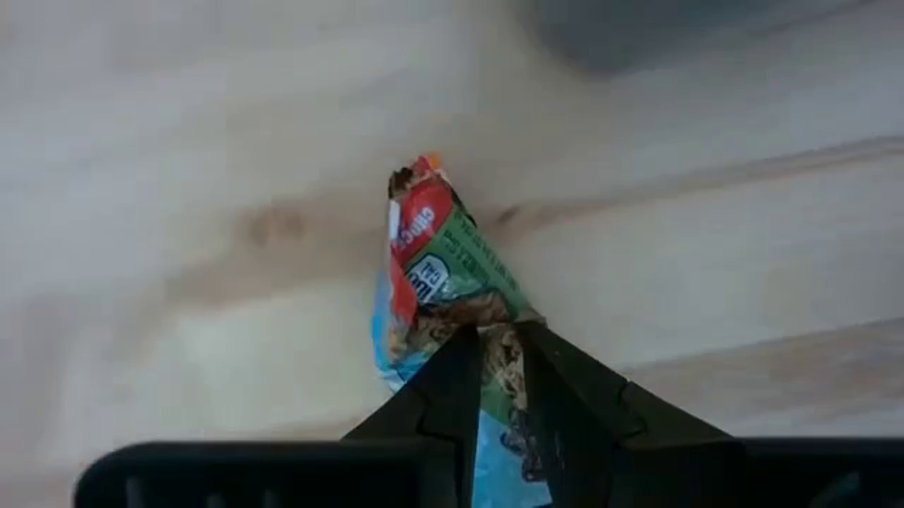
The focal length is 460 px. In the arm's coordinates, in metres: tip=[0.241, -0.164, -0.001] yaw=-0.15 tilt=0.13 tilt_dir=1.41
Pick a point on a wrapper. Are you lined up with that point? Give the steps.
Wrapper: pixel (495, 353)
Where the gripper would land: (498, 338)
Offset right in the picture ~ -0.001 m
Offset up in the picture ~ 0.001 m
Picture right, in the arm's axes = (cos(yaw), sin(yaw)) = (cos(-0.15), sin(-0.15)) = (0.989, -0.149)
Picture up, in the arm's axes = (-sin(yaw), cos(yaw)) = (0.149, 0.989)
Move = offset right * picture right + offset up * picture up = -0.001 * (0.989, -0.149) + 0.001 * (0.149, 0.989) = (-0.001, 0.001) m
Target = tip + move = (0.241, -0.164) + (-0.001, 0.001) = (0.240, -0.163) m
Length of the move = sqrt((-0.001)**2 + 0.001**2) = 0.001 m
Lined up (within 0.02 m)? 0.001 < 0.02, so yes
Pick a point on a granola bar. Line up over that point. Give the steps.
Granola bar: pixel (438, 275)
Where the gripper would land: (498, 338)
Offset right in the picture ~ -0.014 m
Offset up in the picture ~ 0.017 m
Picture right, in the arm's axes = (cos(yaw), sin(yaw)) = (cos(-0.15), sin(-0.15)) = (0.989, -0.149)
Picture up, in the arm's axes = (-sin(yaw), cos(yaw)) = (0.149, 0.989)
Move = offset right * picture right + offset up * picture up = -0.014 * (0.989, -0.149) + 0.017 * (0.149, 0.989) = (-0.011, 0.019) m
Target = tip + move = (0.241, -0.164) + (-0.011, 0.019) = (0.230, -0.145) m
Length of the move = sqrt((-0.011)**2 + 0.019**2) = 0.022 m
Lined up before the move (within 0.02 m)? 0.022 >= 0.02, so no
